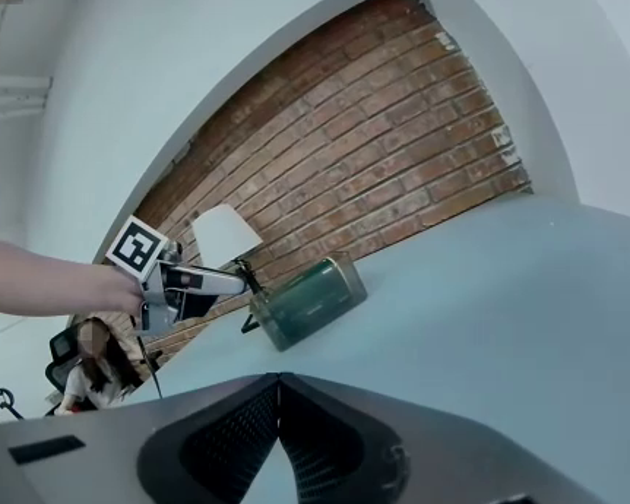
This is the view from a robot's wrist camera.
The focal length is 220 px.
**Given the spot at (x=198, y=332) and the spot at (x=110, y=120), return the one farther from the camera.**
The spot at (x=198, y=332)

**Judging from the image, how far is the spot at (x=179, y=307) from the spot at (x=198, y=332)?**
92.5 cm

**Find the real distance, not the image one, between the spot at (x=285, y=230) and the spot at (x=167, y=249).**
49.3 cm

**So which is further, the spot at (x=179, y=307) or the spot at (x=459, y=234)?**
The spot at (x=459, y=234)

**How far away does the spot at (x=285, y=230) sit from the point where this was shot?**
74.6 cm

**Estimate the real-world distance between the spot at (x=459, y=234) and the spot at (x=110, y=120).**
132.1 cm

